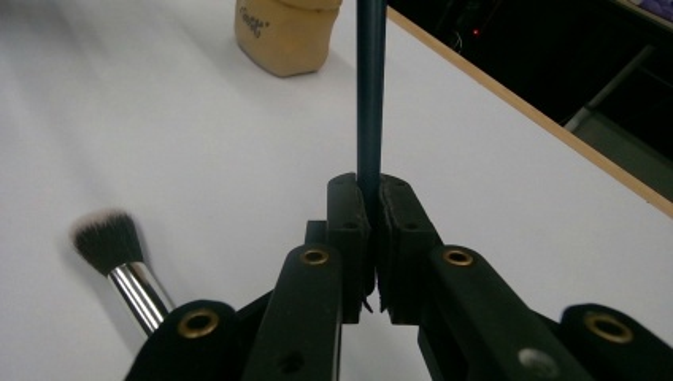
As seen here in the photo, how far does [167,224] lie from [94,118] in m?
0.088

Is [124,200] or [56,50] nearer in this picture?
[124,200]

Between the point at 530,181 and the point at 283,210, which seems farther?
the point at 530,181

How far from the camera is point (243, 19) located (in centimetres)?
27.1

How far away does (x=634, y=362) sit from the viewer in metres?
0.043

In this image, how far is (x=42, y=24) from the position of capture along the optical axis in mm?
241

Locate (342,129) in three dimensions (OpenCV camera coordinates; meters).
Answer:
(0.004, -0.046, 0.261)

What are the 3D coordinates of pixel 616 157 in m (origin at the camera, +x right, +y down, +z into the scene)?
(1.137, -0.130, 1.386)

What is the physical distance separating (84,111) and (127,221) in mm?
97

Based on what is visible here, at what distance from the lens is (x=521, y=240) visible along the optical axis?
237mm

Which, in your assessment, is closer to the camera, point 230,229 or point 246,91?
point 230,229

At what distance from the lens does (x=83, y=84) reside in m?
0.213

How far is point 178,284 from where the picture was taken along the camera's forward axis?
14.9 centimetres

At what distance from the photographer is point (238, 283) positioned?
0.519ft

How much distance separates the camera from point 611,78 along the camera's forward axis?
1.308m

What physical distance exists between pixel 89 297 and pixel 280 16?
211mm

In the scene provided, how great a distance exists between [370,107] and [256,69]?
0.228 m

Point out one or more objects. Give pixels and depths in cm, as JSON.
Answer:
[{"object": "pencil", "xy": [370, 88], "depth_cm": 8.0}]
